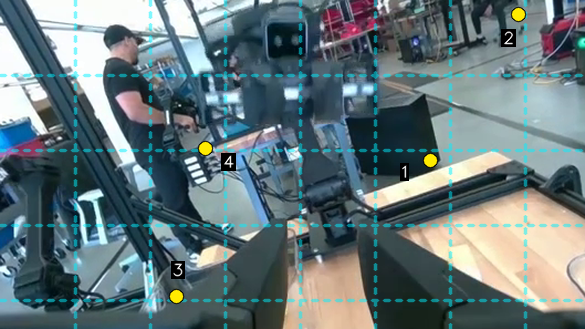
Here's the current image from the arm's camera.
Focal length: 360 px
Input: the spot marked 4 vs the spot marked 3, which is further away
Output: The spot marked 4.
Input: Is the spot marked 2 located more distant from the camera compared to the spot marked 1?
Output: Yep.
